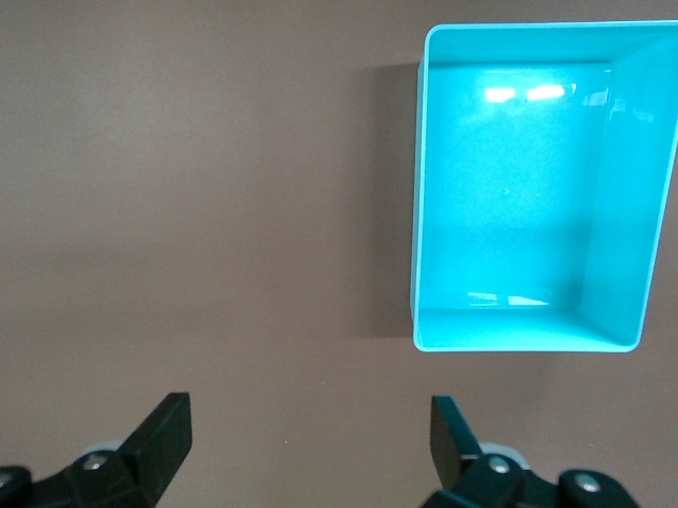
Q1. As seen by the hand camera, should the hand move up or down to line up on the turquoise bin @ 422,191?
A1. Up

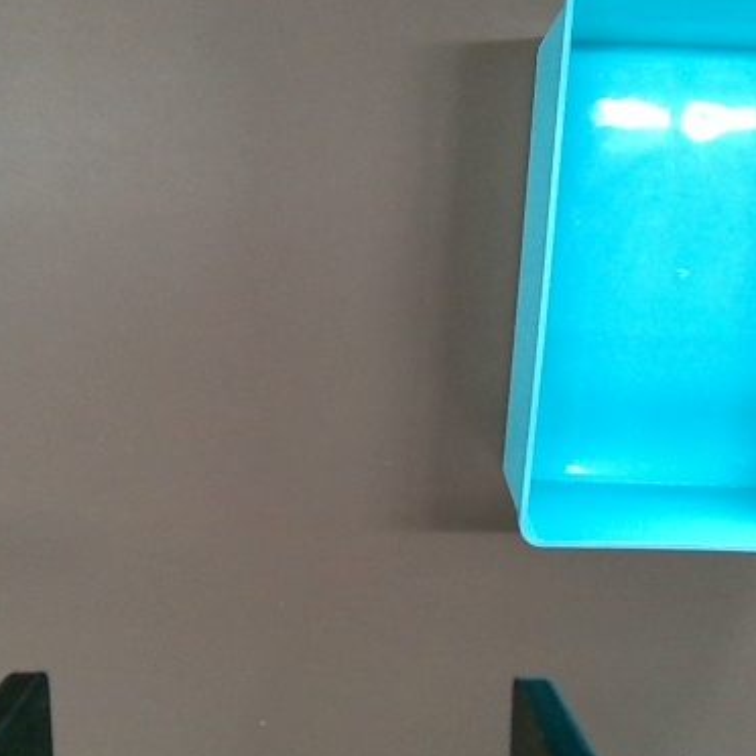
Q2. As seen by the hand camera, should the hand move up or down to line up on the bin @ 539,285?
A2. Up

